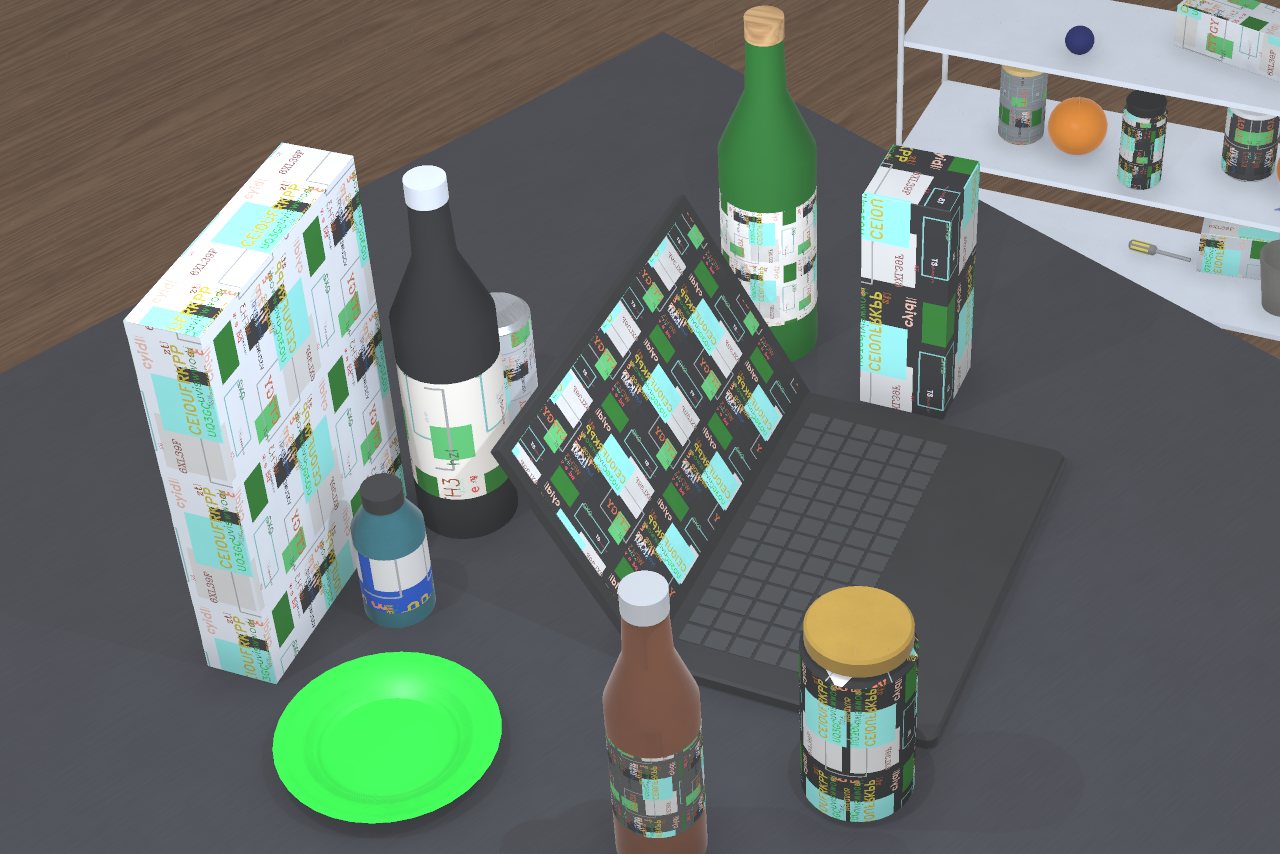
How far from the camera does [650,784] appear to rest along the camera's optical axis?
1.464 metres

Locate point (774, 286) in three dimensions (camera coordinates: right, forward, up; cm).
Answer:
(10.6, 186.4, 11.1)

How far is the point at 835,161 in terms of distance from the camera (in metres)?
2.132

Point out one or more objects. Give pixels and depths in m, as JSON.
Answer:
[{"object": "jar", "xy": [858, 703], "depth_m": 1.469}]

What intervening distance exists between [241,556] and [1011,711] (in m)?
0.533

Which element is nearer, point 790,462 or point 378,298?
point 790,462

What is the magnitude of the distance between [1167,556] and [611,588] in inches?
16.24

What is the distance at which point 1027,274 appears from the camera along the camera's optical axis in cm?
199.0

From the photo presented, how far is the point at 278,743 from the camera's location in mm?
1609

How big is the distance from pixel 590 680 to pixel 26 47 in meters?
2.838

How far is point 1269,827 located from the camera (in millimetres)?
1528

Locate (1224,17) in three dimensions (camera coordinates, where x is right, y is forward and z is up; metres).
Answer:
(0.788, 3.192, 0.552)

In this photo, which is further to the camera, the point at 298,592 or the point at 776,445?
the point at 776,445

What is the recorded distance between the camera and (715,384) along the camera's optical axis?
177.8 cm

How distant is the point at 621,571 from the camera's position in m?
1.651

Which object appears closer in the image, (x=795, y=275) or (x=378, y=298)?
(x=795, y=275)

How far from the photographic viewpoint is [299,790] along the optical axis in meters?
1.577

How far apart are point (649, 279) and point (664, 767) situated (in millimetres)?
429
